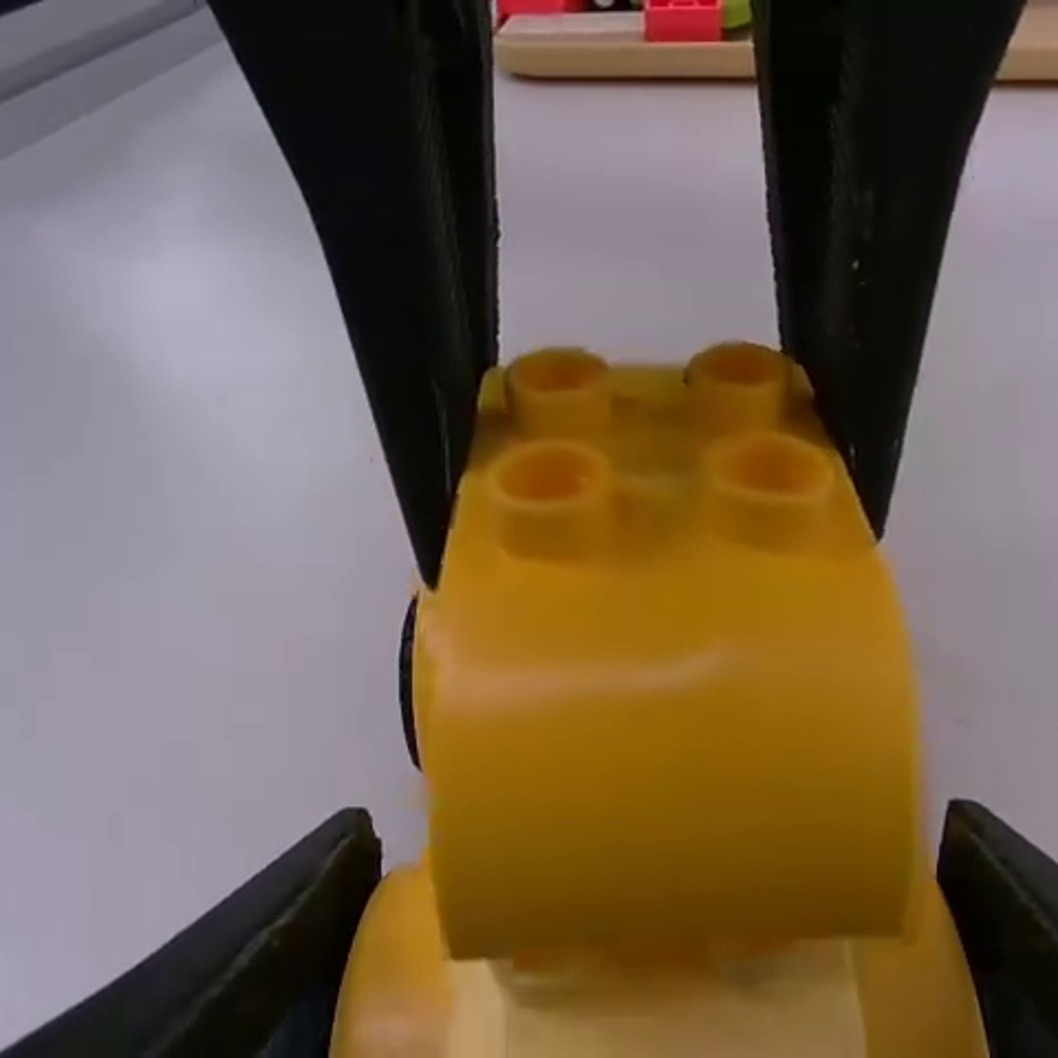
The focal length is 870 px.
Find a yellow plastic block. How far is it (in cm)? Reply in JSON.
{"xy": [666, 688], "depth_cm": 5.9}
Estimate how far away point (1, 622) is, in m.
0.151
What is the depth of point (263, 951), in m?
0.067
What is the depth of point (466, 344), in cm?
7.7
